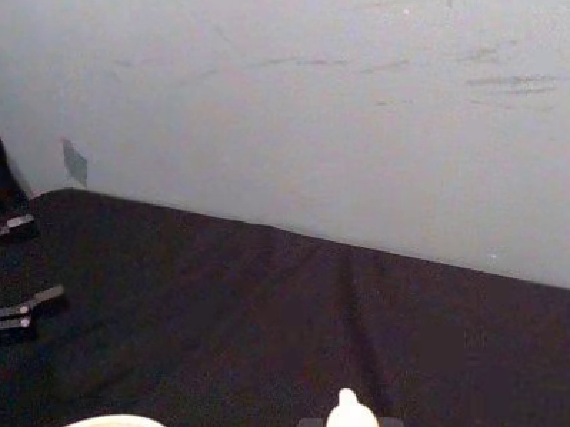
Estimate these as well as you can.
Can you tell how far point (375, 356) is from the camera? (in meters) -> 0.398 m
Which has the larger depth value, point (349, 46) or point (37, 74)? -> point (37, 74)
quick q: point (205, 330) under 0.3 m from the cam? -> nope
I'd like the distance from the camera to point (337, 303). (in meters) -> 0.462 m
